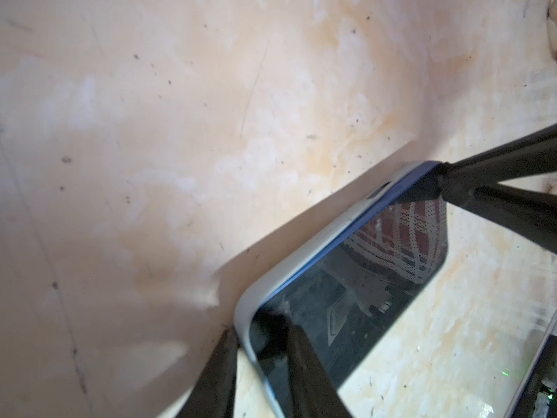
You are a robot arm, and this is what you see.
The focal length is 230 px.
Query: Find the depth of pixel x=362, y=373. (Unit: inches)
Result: ~5.8 in.
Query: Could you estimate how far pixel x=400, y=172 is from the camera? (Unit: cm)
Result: ~14.5 cm.
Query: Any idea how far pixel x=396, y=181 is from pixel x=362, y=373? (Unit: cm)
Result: ~10.8 cm.
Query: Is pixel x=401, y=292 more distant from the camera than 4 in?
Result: Yep.
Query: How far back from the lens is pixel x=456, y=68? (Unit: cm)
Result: ~17.7 cm.
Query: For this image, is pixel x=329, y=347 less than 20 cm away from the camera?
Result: Yep.
